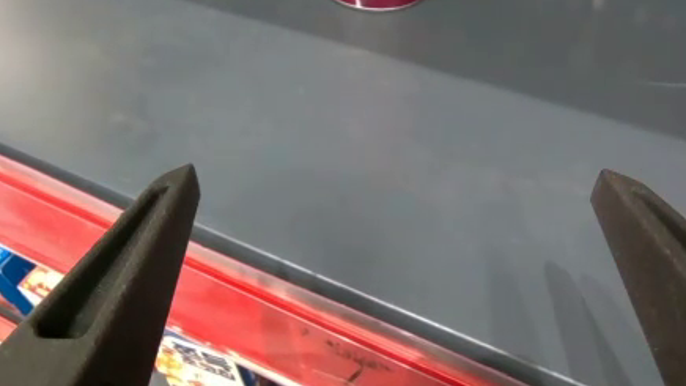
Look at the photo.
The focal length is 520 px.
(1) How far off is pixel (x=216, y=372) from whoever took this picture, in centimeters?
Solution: 45.8
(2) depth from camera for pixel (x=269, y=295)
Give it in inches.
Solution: 6.9
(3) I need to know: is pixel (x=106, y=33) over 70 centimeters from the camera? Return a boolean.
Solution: False
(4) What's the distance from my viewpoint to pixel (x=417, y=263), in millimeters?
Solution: 180
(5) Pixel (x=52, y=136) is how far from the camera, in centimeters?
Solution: 22.5
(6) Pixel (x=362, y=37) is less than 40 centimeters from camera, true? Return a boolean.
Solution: True
